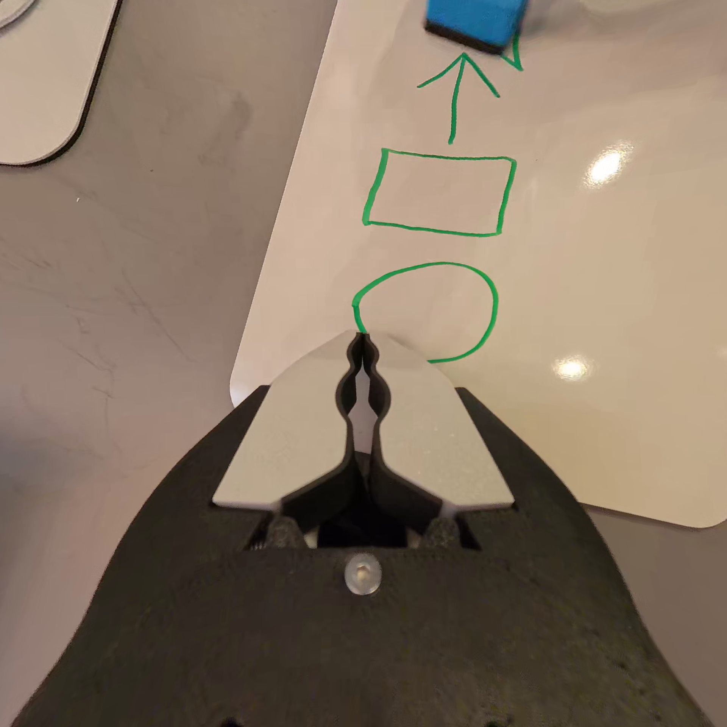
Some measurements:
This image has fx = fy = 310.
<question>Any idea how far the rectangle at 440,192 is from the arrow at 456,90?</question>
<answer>Estimated: 6.3cm.</answer>
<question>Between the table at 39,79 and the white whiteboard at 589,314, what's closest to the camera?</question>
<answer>The nearer one is the white whiteboard.</answer>
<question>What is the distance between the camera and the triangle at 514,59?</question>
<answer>About 17.0cm.</answer>
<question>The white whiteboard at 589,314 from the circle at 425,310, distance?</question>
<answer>7.8cm or so.</answer>
